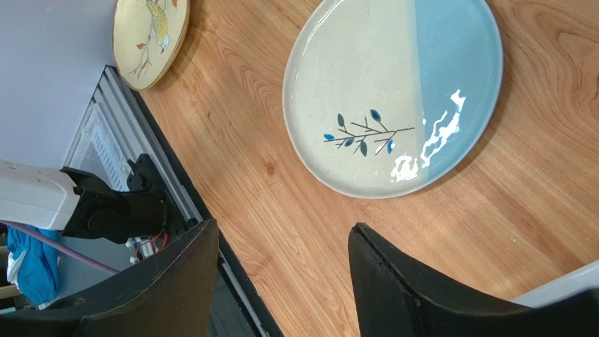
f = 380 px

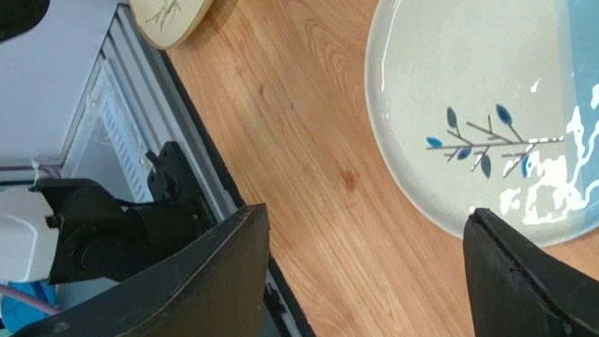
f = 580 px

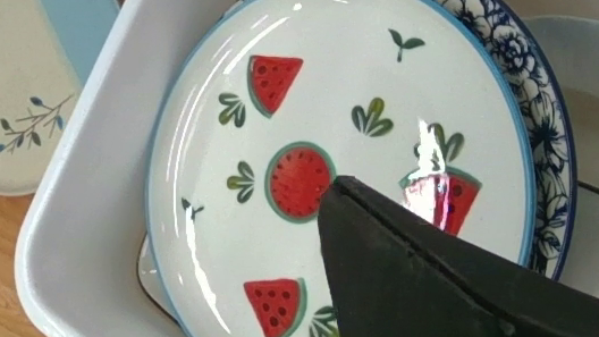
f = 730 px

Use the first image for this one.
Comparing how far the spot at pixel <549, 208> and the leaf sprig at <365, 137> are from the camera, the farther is the leaf sprig at <365, 137>.
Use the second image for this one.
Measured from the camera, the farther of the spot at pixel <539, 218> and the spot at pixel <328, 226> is the spot at pixel <328, 226>.
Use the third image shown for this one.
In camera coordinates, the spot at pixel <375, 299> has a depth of 120 millimeters.
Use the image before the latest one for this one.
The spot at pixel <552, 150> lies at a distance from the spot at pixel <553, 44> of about 58 millimeters.
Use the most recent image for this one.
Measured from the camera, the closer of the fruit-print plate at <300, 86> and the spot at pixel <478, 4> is the spot at pixel <478, 4>.
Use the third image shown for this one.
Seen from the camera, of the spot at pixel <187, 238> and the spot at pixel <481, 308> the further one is the spot at pixel <187, 238>.
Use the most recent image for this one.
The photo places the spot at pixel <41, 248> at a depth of 368 millimeters.
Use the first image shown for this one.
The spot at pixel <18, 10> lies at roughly 545 millimeters from the camera.
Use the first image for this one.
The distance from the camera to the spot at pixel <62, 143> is 752 millimeters.
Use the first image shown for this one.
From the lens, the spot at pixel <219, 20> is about 501 millimeters away.
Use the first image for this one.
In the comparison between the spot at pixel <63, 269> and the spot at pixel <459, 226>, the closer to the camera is the spot at pixel <459, 226>.
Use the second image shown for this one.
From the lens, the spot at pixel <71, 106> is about 824 millimeters away.
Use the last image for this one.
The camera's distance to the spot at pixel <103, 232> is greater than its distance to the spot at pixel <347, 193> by 265 millimeters.
